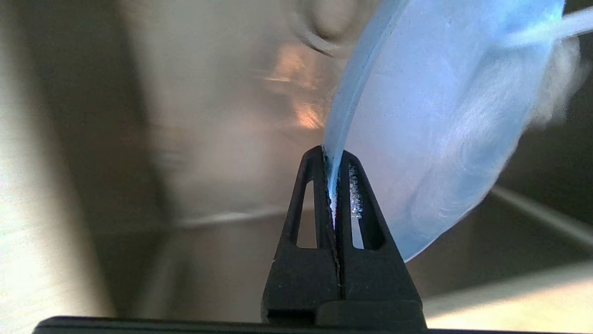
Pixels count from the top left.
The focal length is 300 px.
[request] Can you tell me which is farther away, the spot at pixel (417,122) or the spot at pixel (557,203)?
[reply] The spot at pixel (557,203) is further away.
